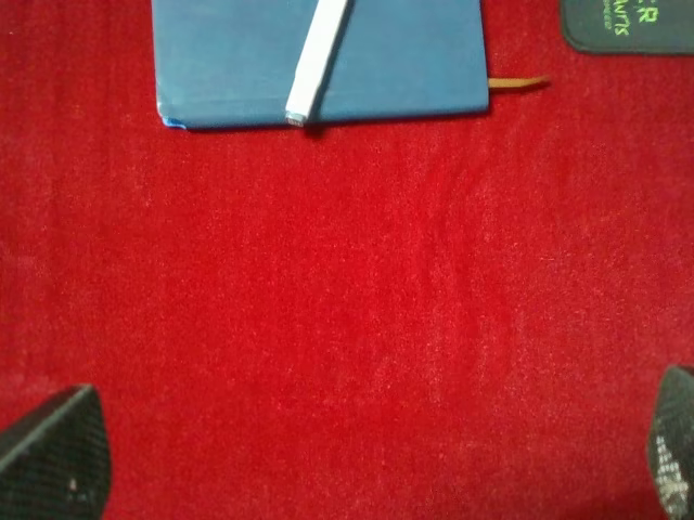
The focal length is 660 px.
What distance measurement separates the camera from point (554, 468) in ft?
1.358

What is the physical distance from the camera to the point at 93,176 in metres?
0.425

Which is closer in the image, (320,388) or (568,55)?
(320,388)

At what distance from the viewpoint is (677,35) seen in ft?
1.498

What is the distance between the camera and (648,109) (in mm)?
450

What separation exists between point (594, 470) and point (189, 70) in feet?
1.172

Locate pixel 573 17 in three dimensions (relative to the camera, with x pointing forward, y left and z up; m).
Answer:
(0.454, -0.155, 0.163)

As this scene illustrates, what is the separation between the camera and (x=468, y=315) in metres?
0.425

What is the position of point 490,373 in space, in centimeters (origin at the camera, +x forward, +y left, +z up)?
(42.0, -9.2, -7.4)

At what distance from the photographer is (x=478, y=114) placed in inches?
17.45

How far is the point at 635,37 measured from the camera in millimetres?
455

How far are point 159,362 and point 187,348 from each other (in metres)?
0.018

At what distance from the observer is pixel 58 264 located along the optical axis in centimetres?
41.6

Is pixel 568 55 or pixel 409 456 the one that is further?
pixel 568 55

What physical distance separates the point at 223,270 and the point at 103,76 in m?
0.150

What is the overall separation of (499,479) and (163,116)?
1.011ft

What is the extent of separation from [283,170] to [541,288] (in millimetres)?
185

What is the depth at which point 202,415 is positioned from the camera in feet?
1.336

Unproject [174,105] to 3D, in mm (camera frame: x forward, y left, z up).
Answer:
(417, 108, 95)

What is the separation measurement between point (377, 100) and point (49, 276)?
0.770 ft

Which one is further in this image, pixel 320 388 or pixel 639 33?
pixel 639 33
